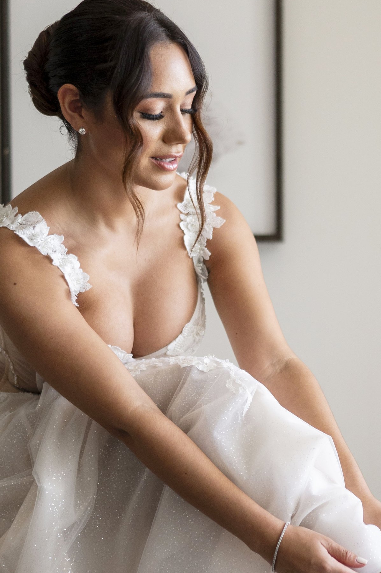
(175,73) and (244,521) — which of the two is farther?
(175,73)

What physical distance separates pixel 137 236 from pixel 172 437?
0.43 meters

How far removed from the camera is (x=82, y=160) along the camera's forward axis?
149 cm

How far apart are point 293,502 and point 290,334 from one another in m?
1.36

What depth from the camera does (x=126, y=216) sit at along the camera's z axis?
1.52 m

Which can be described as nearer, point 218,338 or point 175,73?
point 175,73

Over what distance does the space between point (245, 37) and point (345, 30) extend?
249mm

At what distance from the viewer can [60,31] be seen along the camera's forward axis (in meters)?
1.44

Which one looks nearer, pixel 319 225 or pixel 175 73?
pixel 175 73

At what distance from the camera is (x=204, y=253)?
1.59 m

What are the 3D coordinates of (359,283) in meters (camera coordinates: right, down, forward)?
(0.42, -0.01, 2.49)

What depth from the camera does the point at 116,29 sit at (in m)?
1.38

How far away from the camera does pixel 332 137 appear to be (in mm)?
2480

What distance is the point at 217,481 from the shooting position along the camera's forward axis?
1157 millimetres

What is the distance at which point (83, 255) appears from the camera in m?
1.44

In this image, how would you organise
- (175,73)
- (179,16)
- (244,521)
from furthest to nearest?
(179,16) → (175,73) → (244,521)

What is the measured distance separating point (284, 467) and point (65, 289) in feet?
1.34

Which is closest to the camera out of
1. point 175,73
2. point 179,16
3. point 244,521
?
point 244,521

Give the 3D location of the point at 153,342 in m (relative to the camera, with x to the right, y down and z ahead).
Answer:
(-0.06, 0.09, 1.52)

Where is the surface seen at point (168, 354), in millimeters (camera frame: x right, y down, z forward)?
(-34, 105, 1515)

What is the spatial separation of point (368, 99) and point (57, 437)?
58.9 inches

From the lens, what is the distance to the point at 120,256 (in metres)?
1.49

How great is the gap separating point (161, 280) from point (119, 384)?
328 mm
